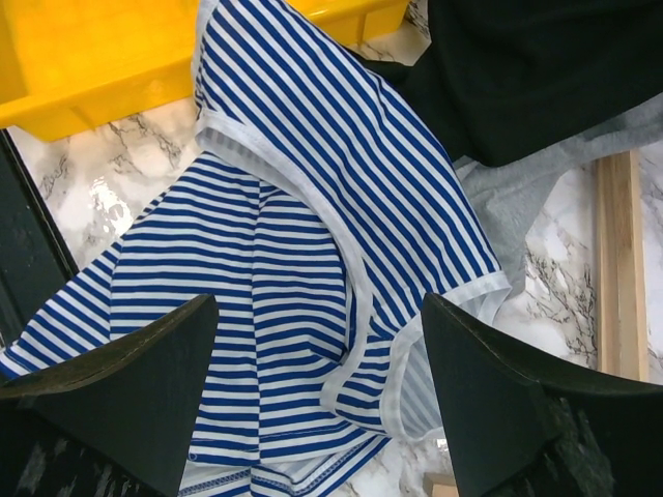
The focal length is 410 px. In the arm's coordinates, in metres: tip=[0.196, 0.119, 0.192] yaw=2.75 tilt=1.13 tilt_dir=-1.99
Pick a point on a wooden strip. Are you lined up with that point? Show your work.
Wooden strip: at (623, 315)
Where the gripper would land if it went straight down: (315, 329)
Gap right in the image ≈ 0.232 m
Gap up in the image ≈ 0.008 m
Image right, in the arm's axes = (cos(yaw), sin(yaw)) = (cos(2.75), sin(2.75)) = (-0.924, 0.382)
Image up, in the arm's axes = (-sin(yaw), cos(yaw)) = (-0.382, -0.924)
Move = gap right × image right + gap up × image up = 0.232 × (-0.924, 0.382) + 0.008 × (-0.382, -0.924) = (-0.217, 0.081) m
Target = tip + move = (0.196, 0.119) + (-0.217, 0.081) = (-0.021, 0.200) m
Length of the move = √((-0.217)² + 0.081²) = 0.232 m
Lined up (within 0.02 m)? 0.232 ≥ 0.02, so no
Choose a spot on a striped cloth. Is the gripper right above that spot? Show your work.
Striped cloth: at (321, 212)
Where the gripper would land if it went straight down: (315, 329)
Gap right in the image ≈ 0.005 m
Gap up in the image ≈ 0.085 m
Image right, in the arm's axes = (cos(yaw), sin(yaw)) = (cos(2.75), sin(2.75)) = (-0.924, 0.382)
Image up, in the arm's axes = (-sin(yaw), cos(yaw)) = (-0.382, -0.924)
Move = gap right × image right + gap up × image up = 0.005 × (-0.924, 0.382) + 0.085 × (-0.382, -0.924) = (-0.037, -0.077) m
Target = tip + move = (0.196, 0.119) + (-0.037, -0.077) = (0.159, 0.042) m
Length of the move = √((-0.037)² + (-0.077)²) = 0.085 m
Lined up (within 0.02 m)? 0.085 ≥ 0.02, so no
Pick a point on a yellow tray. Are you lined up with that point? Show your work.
Yellow tray: at (86, 64)
Where the gripper would land if it went straight down: (315, 329)
Gap right in the image ≈ -0.209 m
Gap up in the image ≈ 0.242 m
Image right, in the arm's axes = (cos(yaw), sin(yaw)) = (cos(2.75), sin(2.75)) = (-0.924, 0.382)
Image up, in the arm's axes = (-sin(yaw), cos(yaw)) = (-0.382, -0.924)
Move = gap right × image right + gap up × image up = -0.209 × (-0.924, 0.382) + 0.242 × (-0.382, -0.924) = (0.101, -0.303) m
Target = tip + move = (0.196, 0.119) + (0.101, -0.303) = (0.297, -0.184) m
Length of the move = √(0.101² + (-0.303)²) = 0.319 m
Lined up (within 0.02 m)? 0.319 ≥ 0.02, so no
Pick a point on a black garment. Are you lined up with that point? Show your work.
Black garment: at (512, 78)
Where the gripper would land if it went straight down: (315, 329)
Gap right in the image ≈ 0.125 m
Gap up in the image ≈ 0.152 m
Image right, in the arm's axes = (cos(yaw), sin(yaw)) = (cos(2.75), sin(2.75)) = (-0.924, 0.382)
Image up, in the arm's axes = (-sin(yaw), cos(yaw)) = (-0.382, -0.924)
Move = gap right × image right + gap up × image up = 0.125 × (-0.924, 0.382) + 0.152 × (-0.382, -0.924) = (-0.174, -0.093) m
Target = tip + move = (0.196, 0.119) + (-0.174, -0.093) = (0.022, 0.026) m
Length of the move = √((-0.174)² + (-0.093)²) = 0.197 m
Lined up (within 0.02 m)? 0.197 ≥ 0.02, so no
